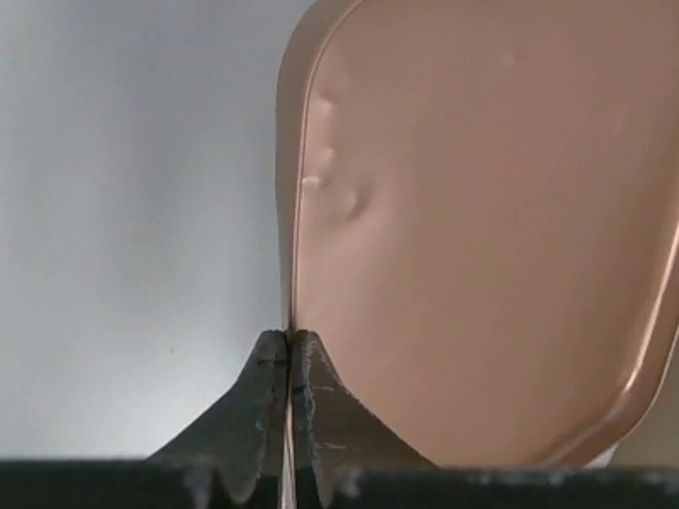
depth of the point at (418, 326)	18.9 centimeters
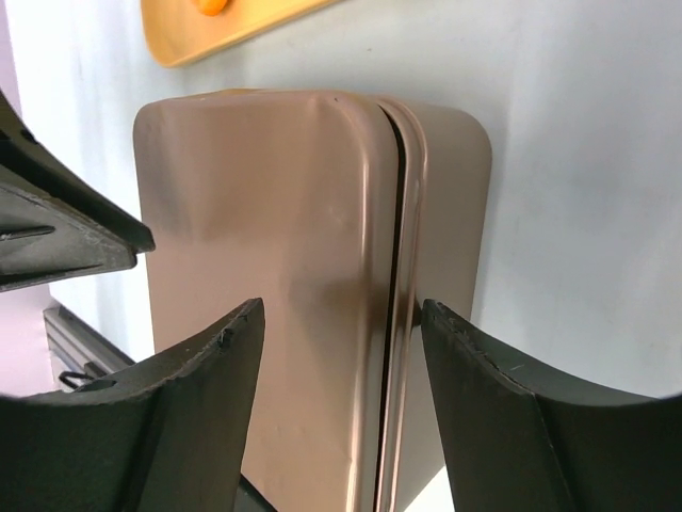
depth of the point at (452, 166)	14.2 centimeters
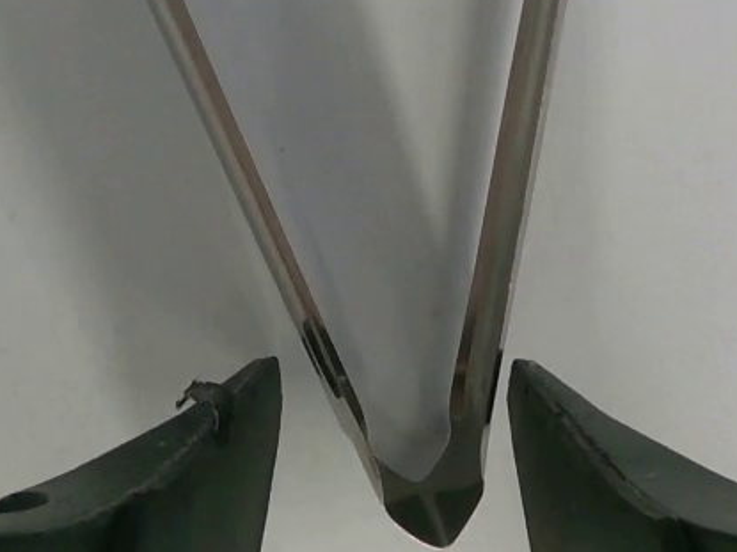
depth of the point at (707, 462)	17.6 centimeters
